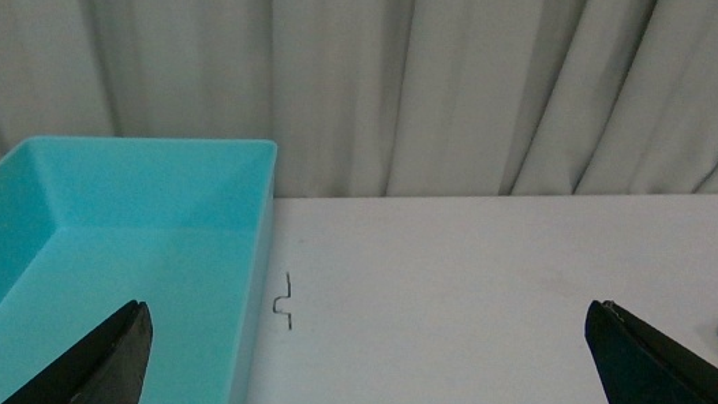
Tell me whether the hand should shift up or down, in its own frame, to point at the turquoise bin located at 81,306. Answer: down
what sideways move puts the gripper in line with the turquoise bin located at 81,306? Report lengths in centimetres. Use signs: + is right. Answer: -20.3
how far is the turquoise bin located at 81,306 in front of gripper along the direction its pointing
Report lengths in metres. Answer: 0.270
